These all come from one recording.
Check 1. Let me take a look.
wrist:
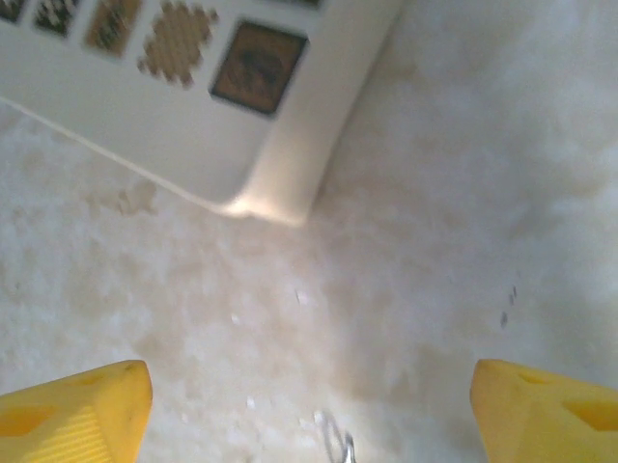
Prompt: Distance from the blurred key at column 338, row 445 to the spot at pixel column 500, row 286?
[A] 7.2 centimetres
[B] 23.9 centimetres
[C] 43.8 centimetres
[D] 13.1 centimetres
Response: [D] 13.1 centimetres

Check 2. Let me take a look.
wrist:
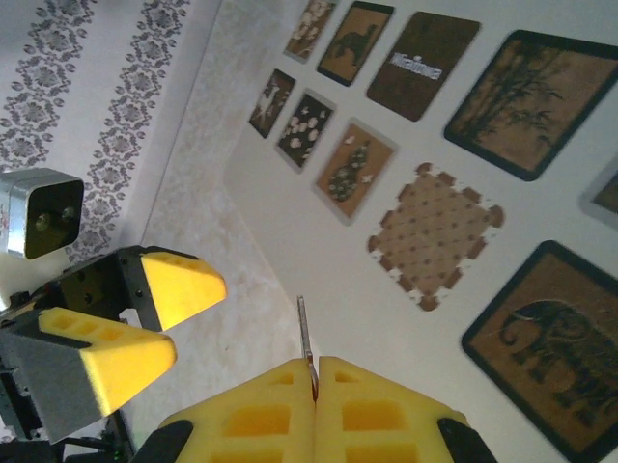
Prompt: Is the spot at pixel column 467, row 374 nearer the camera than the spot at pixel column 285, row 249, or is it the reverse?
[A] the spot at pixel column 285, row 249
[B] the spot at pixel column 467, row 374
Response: [B] the spot at pixel column 467, row 374

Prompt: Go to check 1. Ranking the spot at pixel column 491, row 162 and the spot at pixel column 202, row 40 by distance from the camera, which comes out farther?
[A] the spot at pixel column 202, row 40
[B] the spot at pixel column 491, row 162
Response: [B] the spot at pixel column 491, row 162

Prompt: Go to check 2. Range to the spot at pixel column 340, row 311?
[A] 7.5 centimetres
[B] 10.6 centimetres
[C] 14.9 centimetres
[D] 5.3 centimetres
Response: [C] 14.9 centimetres

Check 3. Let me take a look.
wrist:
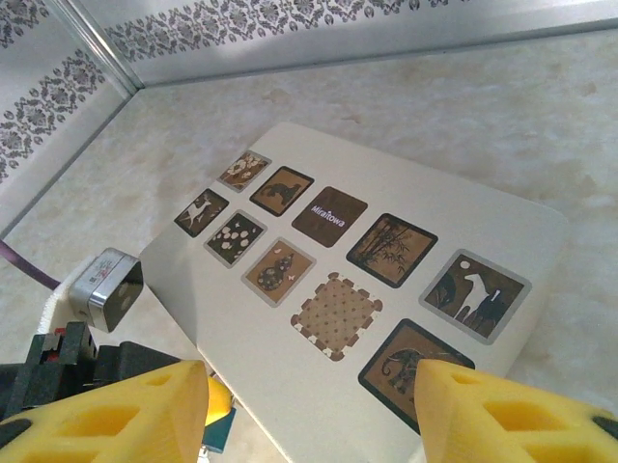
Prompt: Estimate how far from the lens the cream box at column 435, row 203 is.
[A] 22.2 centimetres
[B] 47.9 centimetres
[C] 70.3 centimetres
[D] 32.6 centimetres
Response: [A] 22.2 centimetres

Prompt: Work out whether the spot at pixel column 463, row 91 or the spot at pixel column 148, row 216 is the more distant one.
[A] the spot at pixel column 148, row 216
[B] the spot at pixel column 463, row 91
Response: [A] the spot at pixel column 148, row 216

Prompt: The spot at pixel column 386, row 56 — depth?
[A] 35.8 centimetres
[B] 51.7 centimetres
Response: [B] 51.7 centimetres

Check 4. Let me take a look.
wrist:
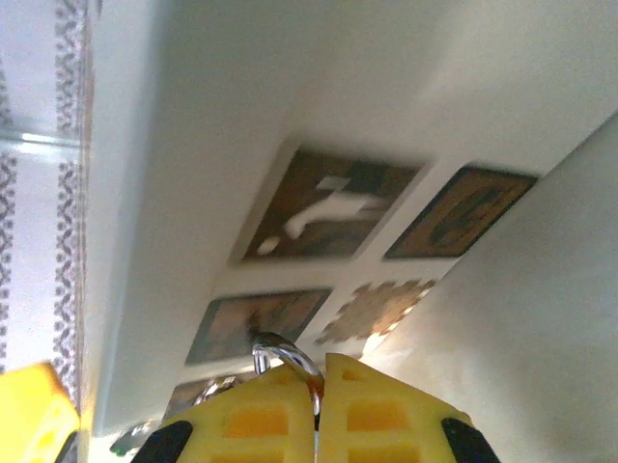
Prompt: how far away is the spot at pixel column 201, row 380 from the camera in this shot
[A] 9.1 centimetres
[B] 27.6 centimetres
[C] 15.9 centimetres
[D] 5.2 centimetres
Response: [A] 9.1 centimetres

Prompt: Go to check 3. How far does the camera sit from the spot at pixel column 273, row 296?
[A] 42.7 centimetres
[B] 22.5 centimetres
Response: [B] 22.5 centimetres

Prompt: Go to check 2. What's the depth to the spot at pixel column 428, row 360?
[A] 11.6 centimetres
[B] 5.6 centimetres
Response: [A] 11.6 centimetres

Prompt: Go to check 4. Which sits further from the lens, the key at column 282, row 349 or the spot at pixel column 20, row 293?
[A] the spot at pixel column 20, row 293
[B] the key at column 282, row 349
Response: [A] the spot at pixel column 20, row 293

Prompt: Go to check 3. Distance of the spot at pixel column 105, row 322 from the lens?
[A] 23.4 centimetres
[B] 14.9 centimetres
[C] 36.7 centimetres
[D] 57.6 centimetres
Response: [A] 23.4 centimetres

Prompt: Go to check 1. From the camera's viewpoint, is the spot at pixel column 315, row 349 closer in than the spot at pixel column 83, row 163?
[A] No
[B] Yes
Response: [B] Yes

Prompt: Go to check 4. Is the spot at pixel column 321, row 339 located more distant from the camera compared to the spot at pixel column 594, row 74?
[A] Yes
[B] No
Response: [A] Yes

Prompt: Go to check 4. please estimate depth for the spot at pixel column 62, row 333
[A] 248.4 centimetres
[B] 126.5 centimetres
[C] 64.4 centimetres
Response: [C] 64.4 centimetres

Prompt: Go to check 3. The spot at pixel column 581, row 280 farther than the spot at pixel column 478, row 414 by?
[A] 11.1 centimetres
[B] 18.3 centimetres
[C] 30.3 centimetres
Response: [B] 18.3 centimetres

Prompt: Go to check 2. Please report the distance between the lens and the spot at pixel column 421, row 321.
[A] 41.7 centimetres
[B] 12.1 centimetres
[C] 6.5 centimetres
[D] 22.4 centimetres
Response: [B] 12.1 centimetres

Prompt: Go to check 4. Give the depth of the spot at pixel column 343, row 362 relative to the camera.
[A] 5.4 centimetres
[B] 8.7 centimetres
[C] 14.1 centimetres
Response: [B] 8.7 centimetres

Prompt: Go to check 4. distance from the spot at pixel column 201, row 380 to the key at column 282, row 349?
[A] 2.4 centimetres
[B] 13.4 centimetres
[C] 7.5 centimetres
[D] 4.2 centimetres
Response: [A] 2.4 centimetres

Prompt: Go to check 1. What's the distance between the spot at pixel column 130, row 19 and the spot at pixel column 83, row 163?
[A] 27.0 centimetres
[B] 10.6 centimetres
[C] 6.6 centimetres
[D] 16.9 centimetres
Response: [D] 16.9 centimetres

